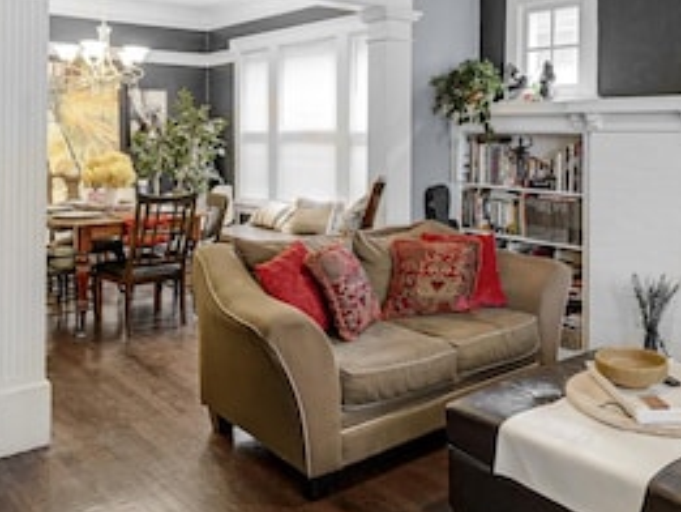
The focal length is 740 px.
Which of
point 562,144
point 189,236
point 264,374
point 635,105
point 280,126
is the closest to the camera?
point 264,374

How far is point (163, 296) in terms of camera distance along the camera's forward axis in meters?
6.50

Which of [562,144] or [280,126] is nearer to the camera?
[562,144]

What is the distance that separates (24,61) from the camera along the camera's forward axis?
3.18m

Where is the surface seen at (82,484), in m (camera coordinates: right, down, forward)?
(-1.00, 0.88, 3.11)

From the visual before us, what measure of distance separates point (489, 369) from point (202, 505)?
55.1 inches

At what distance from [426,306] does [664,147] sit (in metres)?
1.54

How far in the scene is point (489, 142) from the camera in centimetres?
484

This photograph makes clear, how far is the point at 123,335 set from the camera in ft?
17.1

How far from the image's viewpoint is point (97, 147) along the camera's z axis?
24.1ft

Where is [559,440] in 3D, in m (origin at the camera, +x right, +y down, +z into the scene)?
(0.68, 0.55, 2.25)

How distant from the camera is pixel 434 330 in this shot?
349cm

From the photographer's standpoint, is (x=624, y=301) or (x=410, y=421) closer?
(x=410, y=421)

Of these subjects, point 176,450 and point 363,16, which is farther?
point 363,16

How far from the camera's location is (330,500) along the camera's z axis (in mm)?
2916

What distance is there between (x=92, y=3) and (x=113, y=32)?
0.39 meters

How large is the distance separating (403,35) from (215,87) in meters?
3.91

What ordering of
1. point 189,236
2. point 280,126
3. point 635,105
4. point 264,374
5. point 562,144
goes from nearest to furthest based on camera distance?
1. point 264,374
2. point 635,105
3. point 562,144
4. point 189,236
5. point 280,126

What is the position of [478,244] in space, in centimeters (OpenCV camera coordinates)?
(75, -7, 388)

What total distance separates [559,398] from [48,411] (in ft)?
7.25

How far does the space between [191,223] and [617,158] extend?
9.70 feet

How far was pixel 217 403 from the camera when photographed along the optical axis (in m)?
3.45

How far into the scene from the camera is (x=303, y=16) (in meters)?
6.58
